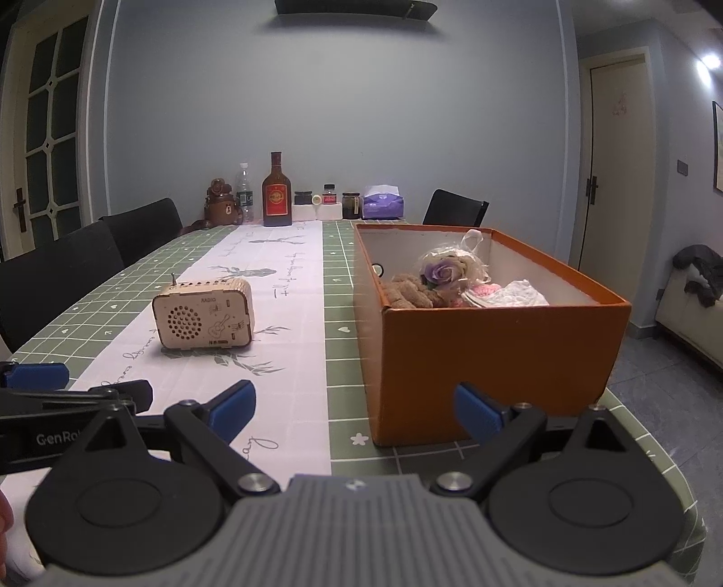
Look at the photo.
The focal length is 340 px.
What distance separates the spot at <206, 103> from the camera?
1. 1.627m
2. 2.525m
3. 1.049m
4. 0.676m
3

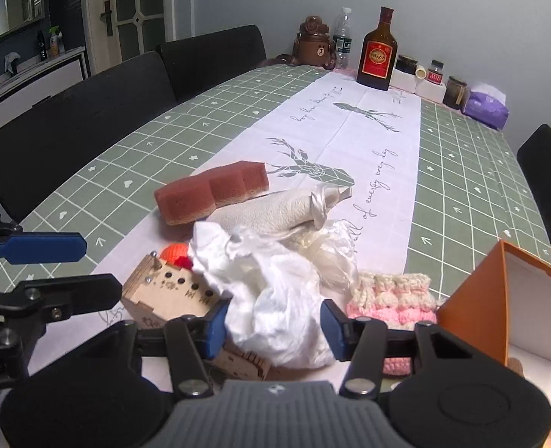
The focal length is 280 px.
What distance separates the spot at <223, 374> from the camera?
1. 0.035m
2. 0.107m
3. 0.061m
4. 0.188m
4

